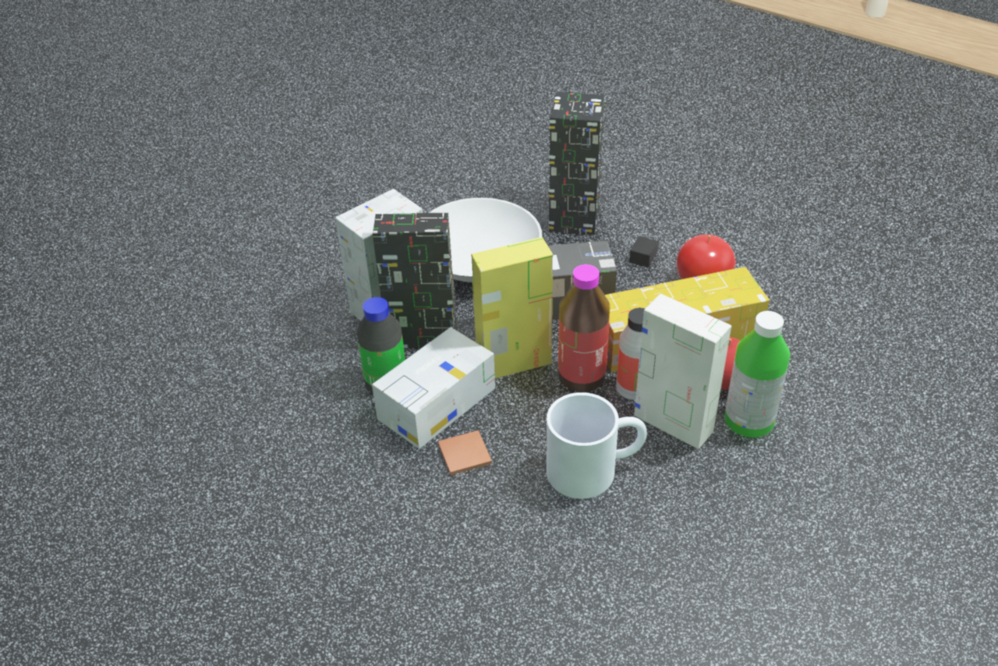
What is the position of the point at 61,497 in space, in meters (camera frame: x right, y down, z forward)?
(-0.510, 0.192, 1.200)

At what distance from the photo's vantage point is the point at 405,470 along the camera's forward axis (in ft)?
3.995

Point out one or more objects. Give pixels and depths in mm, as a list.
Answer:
- box [681,370]: 1172 mm

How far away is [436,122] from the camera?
5.882 ft

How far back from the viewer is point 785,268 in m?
1.476

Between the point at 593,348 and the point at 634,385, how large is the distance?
0.072 m

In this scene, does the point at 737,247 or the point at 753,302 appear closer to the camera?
the point at 753,302

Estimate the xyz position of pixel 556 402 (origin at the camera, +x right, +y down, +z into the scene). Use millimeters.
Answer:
(65, 79, 1166)

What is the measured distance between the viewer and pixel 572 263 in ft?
4.501

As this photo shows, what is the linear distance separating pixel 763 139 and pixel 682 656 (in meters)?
0.987

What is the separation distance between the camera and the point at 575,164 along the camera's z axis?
1.465 metres

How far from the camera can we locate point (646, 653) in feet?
3.396

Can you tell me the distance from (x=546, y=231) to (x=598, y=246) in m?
0.174

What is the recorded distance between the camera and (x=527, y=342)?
130.3 cm

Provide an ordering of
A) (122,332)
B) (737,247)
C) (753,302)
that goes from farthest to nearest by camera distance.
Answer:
1. (737,247)
2. (122,332)
3. (753,302)

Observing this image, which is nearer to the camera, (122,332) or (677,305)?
(677,305)

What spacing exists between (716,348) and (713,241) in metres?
0.323

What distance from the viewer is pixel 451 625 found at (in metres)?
1.064
